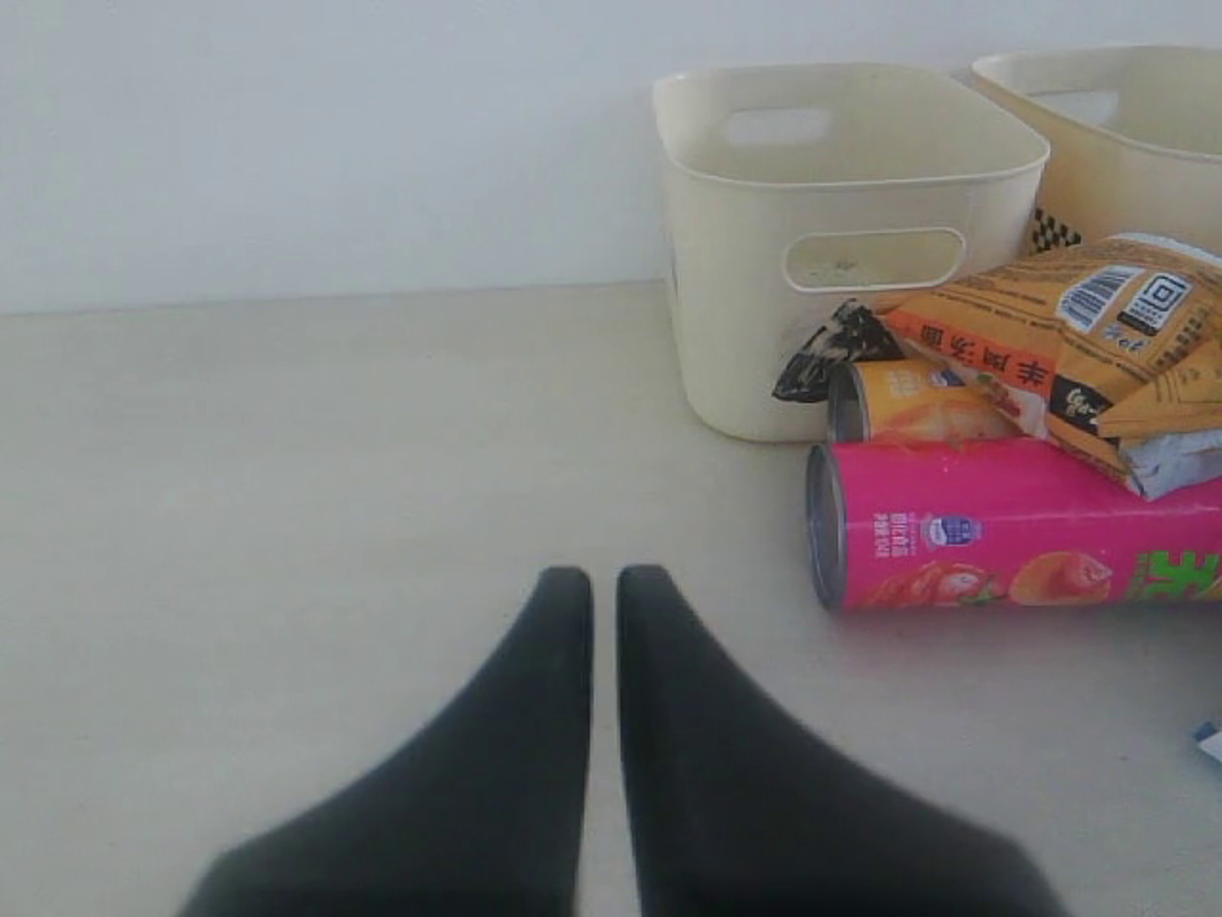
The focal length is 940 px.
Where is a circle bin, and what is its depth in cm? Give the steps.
Pixel: (829, 186)
Endpoints: (671, 263), (1023, 233)
Apparent span = √((1023 − 671)² + (263 − 233)²) = 353 px
True span ≈ 16.2 cm
Distance = focal length × true span ÷ apparent span = 940 × 16.2 ÷ 353 = 43.1 cm
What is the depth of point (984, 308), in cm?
36.4
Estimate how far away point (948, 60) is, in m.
0.62
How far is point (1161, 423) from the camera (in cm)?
31.4
